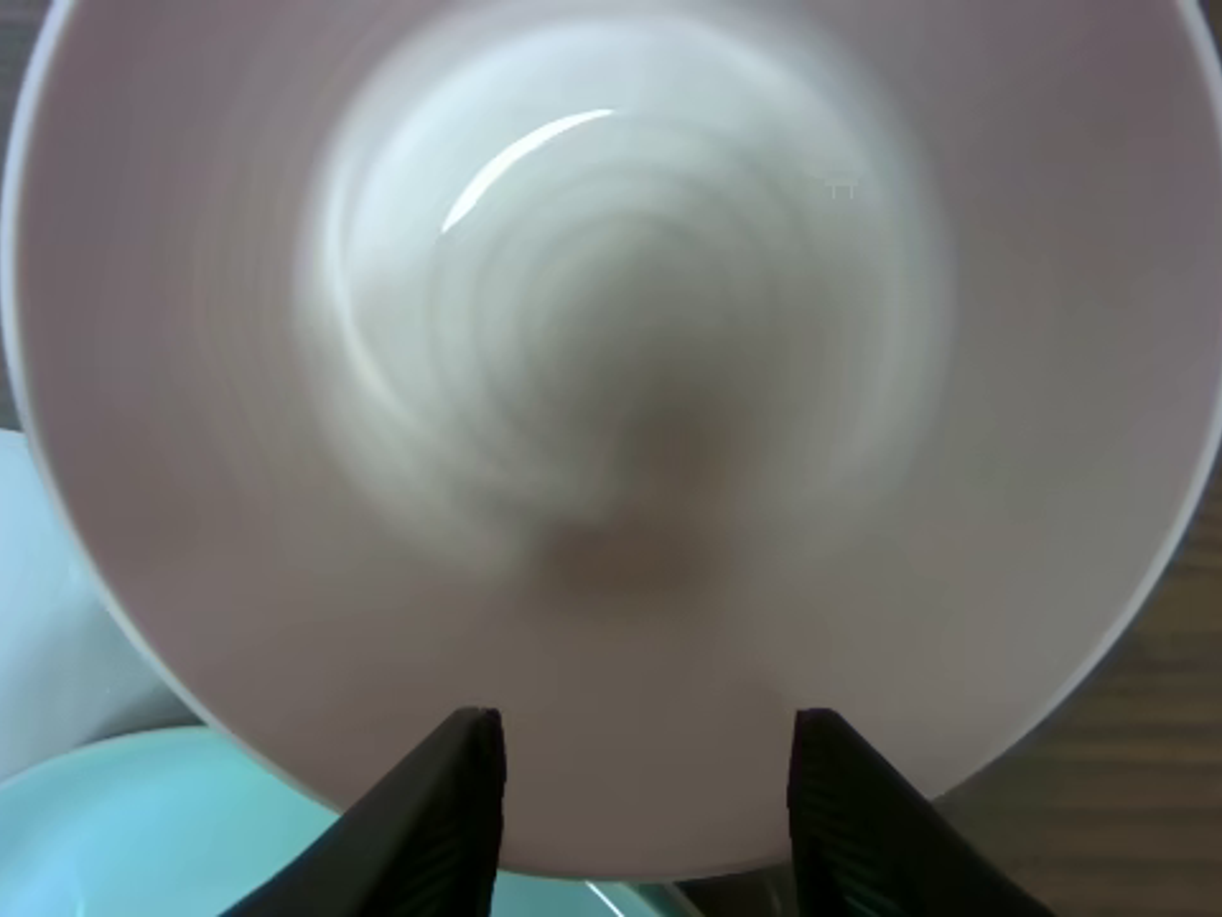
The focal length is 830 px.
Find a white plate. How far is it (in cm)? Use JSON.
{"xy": [319, 500], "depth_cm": 13.6}
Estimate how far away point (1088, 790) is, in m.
0.159
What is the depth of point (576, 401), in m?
0.159
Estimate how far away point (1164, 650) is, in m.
0.157
